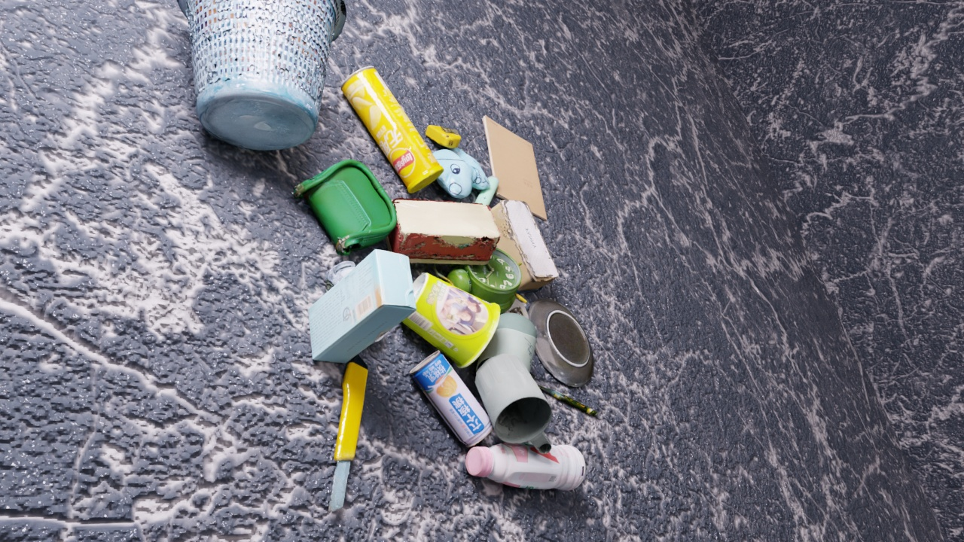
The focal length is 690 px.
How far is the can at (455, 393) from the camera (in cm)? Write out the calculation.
Endpoints: (422, 360), (482, 440)
True size ≈ 14.2 cm
Size in the image = √((482 − 422)² + (440 − 360)²) = 100 px
Depth = focal length × true size / size in the image = 690 × 14.2 / 100 = 98.0 cm
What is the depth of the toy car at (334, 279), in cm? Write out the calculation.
Endpoints: (335, 264), (388, 333)
True size ≈ 12.1 cm
Size in the image = √((388 − 335)² + (333 − 264)²) = 87 px
Depth = focal length × true size / size in the image = 690 × 12.1 / 87 = 96.0 cm
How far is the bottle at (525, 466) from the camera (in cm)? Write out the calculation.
Endpoints: (465, 465), (586, 468)
True size ≈ 17.8 cm
Size in the image = √((586 − 465)² + (468 − 465)²) = 121 px
Depth = focal length × true size / size in the image = 690 × 17.8 / 121 = 101.5 cm
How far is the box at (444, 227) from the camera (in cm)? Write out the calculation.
Endpoints: (389, 235), (499, 240)
True size ≈ 17.0 cm
Size in the image = √((499 − 389)² + (240 − 235)²) = 110 px
Depth = focal length × true size / size in the image = 690 × 17.0 / 110 = 106.6 cm
